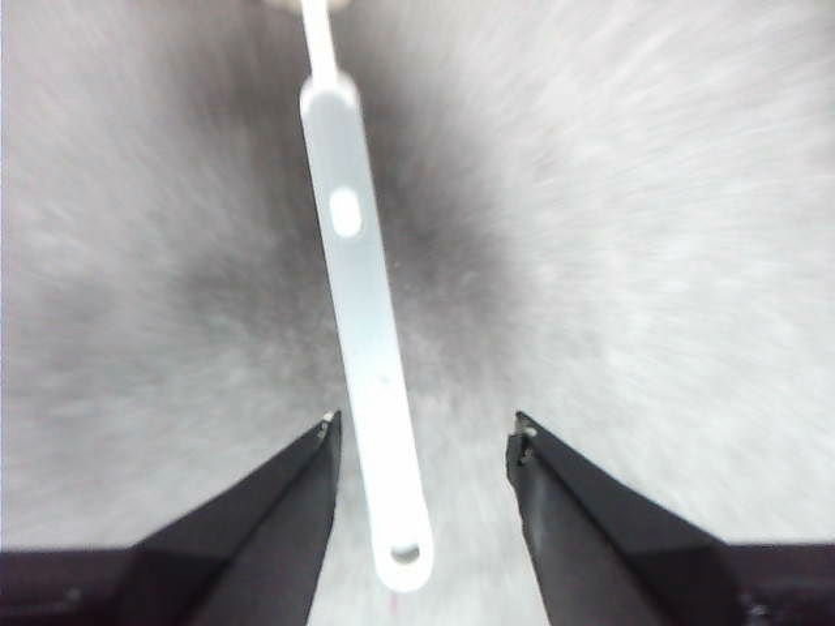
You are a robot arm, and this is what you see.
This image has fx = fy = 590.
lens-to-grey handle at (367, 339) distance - 19.3 cm
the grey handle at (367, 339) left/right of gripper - Left
